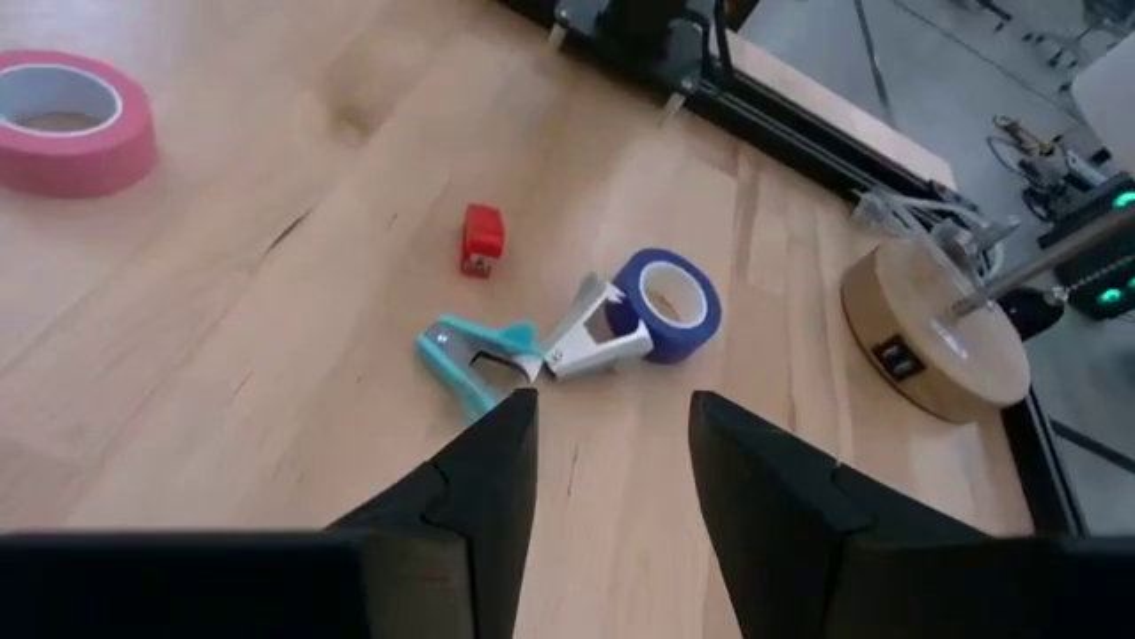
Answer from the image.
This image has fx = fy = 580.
Question: Suppose I rotate this shot 90° counterclockwise to make it portrait. Will the worktop at x=215, y=409 sit lower or higher in the frame than the blue tape roll at x=669, y=304?
Answer: lower

Question: With a dark bar growing down from the image's top, would the teal staple remover at x=479, y=352 stay uncovered longer than the pink tape roll at x=70, y=118?
Answer: yes

Question: If the blue tape roll at x=669, y=304 were nudged slightly to the right from the camera's view, would the blue tape roll at x=669, y=304 and the teal staple remover at x=479, y=352 end up closer together or further apart?
Answer: further apart

Question: With zero at the image's left edge, would a horizontal ruler reading at the stapler at x=479, y=238 exceed one at the pink tape roll at x=70, y=118?
Answer: yes

Question: To switch this shot from landscape to portrait, suppose you rotate it a quarter turn to the right, clockwise. Would the stapler at x=479, y=238 then sit above or below the pink tape roll at x=70, y=118?
Answer: below

Question: Measuring in pixels up from the bottom edge of the photo, is the worktop at x=215, y=409 at a greater height than the blue tape roll at x=669, y=304?
Answer: no

